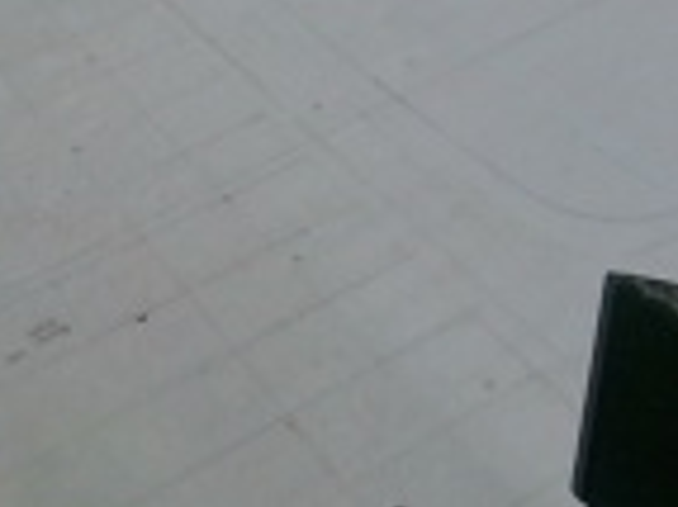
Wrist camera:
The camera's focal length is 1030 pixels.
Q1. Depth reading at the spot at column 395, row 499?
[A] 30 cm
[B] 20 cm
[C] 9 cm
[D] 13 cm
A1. B

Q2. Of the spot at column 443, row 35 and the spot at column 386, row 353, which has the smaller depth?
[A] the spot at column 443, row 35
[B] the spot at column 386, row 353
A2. B

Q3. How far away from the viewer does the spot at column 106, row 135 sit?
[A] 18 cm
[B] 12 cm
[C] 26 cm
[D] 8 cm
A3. C

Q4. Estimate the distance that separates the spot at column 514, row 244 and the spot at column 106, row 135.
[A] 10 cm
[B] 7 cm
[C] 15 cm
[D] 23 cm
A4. A

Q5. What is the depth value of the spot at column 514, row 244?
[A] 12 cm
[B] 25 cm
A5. B

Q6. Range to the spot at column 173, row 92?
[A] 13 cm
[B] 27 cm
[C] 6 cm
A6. B

